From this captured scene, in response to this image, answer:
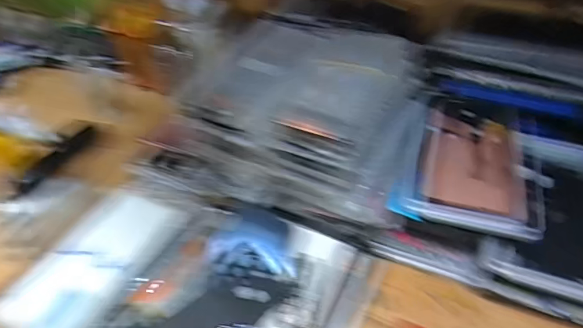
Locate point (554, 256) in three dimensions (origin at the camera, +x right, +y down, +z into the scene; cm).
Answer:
(24.1, 8.5, 38.6)

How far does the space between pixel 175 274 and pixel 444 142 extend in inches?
11.56

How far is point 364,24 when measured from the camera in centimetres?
49.9

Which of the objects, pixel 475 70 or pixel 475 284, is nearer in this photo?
pixel 475 284

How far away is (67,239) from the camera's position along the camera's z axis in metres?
0.422

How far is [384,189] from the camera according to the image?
389mm

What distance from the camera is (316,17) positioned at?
0.511 metres

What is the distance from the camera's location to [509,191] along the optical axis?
37.8 cm

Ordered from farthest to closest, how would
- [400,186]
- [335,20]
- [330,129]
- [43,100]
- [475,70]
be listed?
[43,100]
[335,20]
[475,70]
[400,186]
[330,129]

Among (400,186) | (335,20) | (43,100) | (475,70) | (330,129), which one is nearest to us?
(330,129)

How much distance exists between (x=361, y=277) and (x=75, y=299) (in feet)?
0.845

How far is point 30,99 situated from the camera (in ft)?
2.290

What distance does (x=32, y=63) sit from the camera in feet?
2.319

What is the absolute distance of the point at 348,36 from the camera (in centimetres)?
46.0

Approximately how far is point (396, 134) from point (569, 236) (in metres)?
0.182

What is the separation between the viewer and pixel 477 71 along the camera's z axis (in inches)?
17.65

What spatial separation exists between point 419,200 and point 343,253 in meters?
0.085

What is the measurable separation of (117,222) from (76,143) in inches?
6.66

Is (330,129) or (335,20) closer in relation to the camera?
(330,129)

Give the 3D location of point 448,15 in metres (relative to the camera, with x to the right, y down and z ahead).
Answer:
(0.180, -0.170, 0.485)

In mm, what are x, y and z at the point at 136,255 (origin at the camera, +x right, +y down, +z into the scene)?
(-151, 88, 412)

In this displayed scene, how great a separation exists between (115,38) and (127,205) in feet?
1.056
